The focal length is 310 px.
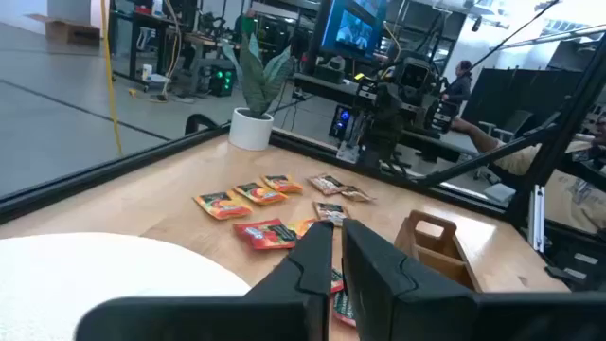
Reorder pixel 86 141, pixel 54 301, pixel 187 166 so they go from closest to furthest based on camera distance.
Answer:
pixel 54 301, pixel 187 166, pixel 86 141

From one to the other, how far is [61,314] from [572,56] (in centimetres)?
509.3

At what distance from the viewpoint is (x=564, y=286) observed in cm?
50.1

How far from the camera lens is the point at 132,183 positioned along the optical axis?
442mm

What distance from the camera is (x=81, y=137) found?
2.40m

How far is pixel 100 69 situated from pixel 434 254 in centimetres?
548.3

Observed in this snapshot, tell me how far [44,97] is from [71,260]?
363.9 cm

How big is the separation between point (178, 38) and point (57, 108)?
1918 mm

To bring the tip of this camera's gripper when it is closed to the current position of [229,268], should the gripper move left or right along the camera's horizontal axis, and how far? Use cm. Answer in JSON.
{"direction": "left", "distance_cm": 9.4}

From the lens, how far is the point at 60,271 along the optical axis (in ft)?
0.89

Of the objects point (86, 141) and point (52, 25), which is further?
point (52, 25)

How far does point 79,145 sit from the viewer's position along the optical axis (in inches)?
89.77

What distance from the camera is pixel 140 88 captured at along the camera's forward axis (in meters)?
4.14

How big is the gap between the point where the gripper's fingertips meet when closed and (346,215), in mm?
426

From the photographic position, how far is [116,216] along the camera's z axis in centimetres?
36.6

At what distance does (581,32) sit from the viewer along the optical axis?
357.8cm

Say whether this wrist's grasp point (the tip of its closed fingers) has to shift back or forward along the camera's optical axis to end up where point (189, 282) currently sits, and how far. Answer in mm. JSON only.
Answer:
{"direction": "forward", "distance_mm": 191}

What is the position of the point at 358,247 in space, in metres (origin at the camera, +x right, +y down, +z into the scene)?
(0.014, 0.020, 0.083)

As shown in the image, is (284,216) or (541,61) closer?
(284,216)

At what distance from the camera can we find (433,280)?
6.3cm

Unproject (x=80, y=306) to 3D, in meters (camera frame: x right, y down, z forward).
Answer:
(-0.183, 0.108, 0.247)

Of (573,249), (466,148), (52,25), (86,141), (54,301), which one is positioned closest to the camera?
(54,301)

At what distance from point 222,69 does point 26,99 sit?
2.63 metres

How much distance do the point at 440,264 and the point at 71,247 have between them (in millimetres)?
400

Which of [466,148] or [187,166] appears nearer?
[187,166]

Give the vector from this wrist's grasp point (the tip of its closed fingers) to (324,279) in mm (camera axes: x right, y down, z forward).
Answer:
(-6, 3, -45)

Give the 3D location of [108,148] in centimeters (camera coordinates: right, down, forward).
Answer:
(-153.0, -19.9, 236.1)
